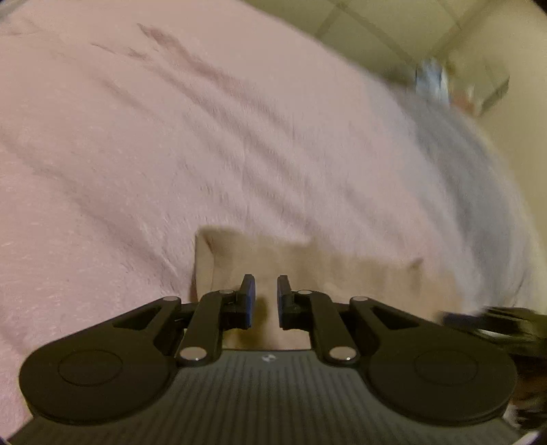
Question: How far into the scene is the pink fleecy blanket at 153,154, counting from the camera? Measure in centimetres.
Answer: 19.0

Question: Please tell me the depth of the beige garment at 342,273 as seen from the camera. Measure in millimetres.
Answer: 234

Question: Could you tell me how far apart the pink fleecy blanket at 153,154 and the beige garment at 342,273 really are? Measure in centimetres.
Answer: 20.2

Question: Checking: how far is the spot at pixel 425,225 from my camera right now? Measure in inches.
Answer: 15.7

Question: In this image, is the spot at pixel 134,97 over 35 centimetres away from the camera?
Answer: no

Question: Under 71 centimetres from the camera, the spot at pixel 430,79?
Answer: no

